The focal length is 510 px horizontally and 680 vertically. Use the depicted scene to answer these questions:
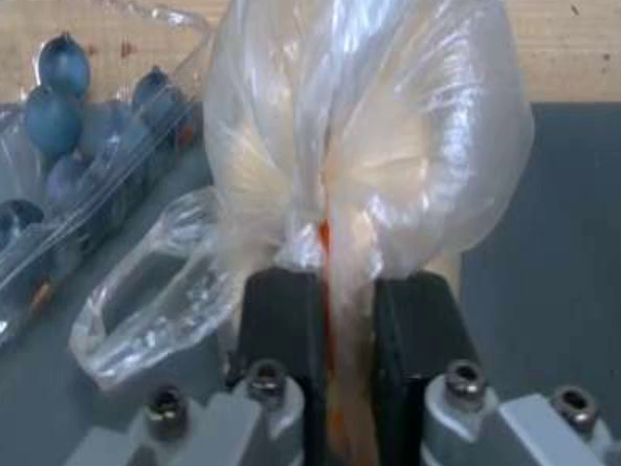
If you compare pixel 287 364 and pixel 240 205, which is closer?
pixel 287 364

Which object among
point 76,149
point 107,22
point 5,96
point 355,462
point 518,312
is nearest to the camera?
point 355,462

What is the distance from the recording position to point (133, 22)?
243 mm

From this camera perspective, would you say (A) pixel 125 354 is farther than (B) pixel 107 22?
No

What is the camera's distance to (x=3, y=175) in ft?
0.580

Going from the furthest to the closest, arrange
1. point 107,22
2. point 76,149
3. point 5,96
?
point 107,22 > point 5,96 > point 76,149

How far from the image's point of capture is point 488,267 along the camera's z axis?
0.503ft

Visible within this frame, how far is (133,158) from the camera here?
0.163 meters

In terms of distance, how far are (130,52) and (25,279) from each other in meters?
0.116

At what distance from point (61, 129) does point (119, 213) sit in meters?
0.037

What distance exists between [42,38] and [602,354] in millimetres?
238

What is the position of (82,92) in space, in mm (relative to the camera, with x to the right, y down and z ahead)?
(-90, -41, 197)

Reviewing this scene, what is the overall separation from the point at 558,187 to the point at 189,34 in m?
0.164

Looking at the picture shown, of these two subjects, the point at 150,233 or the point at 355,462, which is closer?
the point at 355,462

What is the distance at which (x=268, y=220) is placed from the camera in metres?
0.123

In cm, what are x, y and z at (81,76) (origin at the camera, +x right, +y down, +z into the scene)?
(-9.0, -4.6, 19.6)

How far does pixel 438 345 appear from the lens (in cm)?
9.9

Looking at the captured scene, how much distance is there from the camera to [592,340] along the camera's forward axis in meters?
0.138

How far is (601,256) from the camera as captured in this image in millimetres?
156

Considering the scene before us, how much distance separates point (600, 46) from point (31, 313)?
9.38 inches

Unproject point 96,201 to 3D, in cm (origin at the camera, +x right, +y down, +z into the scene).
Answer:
(-6.5, -0.7, 15.3)

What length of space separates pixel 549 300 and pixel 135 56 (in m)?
0.181

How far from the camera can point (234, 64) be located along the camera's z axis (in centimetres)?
12.7
